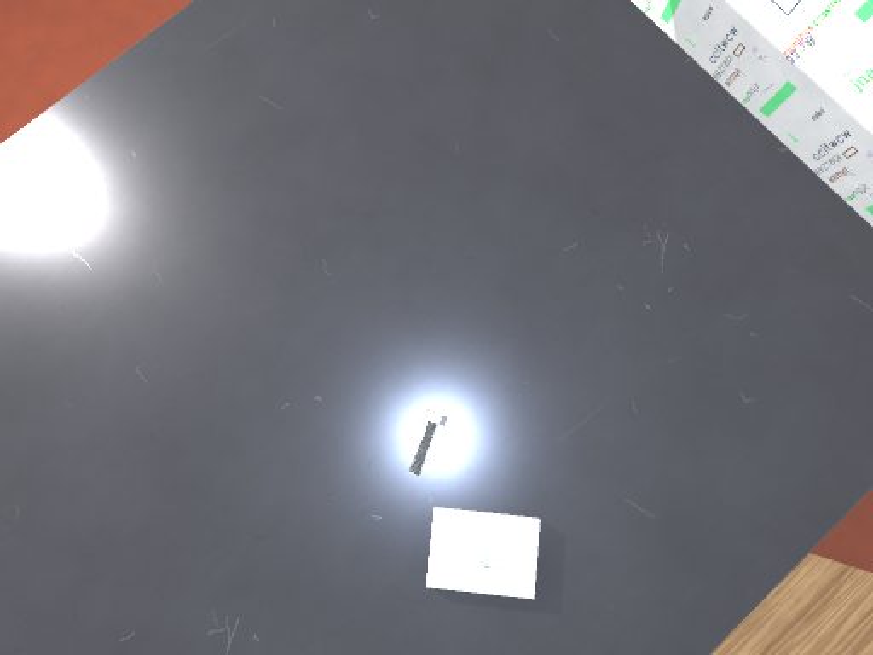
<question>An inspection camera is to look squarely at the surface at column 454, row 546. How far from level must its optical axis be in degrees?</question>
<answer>90</answer>
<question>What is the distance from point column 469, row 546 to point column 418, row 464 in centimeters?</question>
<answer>5.4</answer>
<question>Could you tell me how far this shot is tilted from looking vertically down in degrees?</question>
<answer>10</answer>
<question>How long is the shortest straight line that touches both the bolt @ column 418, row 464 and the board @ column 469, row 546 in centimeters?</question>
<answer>2.0</answer>
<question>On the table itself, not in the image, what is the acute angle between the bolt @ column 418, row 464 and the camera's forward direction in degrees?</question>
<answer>23</answer>
